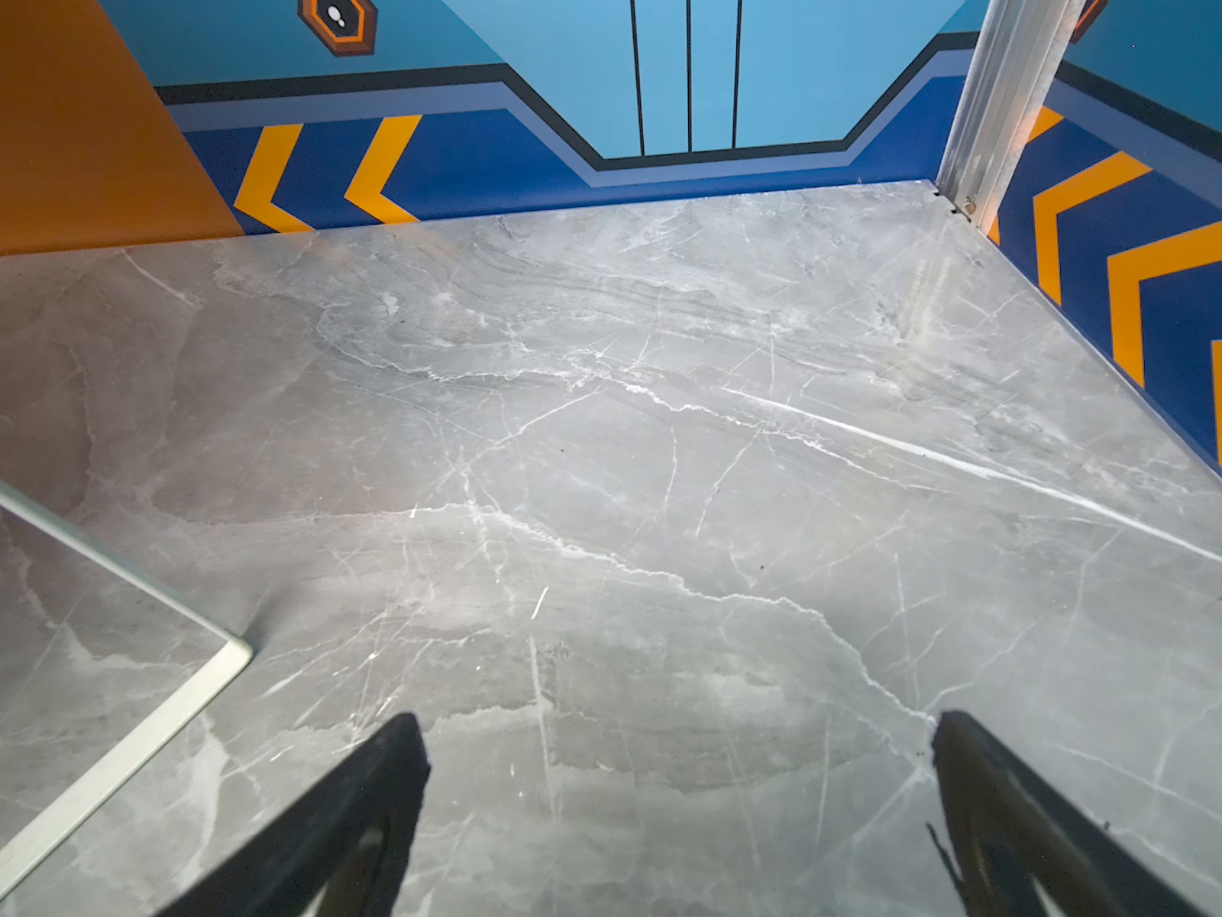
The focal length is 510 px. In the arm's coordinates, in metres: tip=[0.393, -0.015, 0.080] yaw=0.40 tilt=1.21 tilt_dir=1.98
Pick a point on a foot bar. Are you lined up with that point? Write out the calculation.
Foot bar: at (122, 753)
Going straight down, the gripper lands at: (689, 818)
Error right in the image ≈ -0.176 m
Error up in the image ≈ 0.013 m
Image right, in the arm's axes = (cos(yaw), sin(yaw)) = (cos(0.40), sin(0.40)) = (0.921, 0.389)
Image up, in the arm's axes = (-sin(yaw), cos(yaw)) = (-0.389, 0.921)
Move = error right × image right + error up × image up = -0.176 × (0.921, 0.389) + 0.013 × (-0.389, 0.921) = (-0.167, -0.056) m
Goal = tip + move = (0.393, -0.015) + (-0.167, -0.056) = (0.226, -0.071) m
Distance to move = √((-0.167)² + (-0.056)²) = 0.176 m
Lined up (within 0.02 m)? 0.176 ≥ 0.02, so no
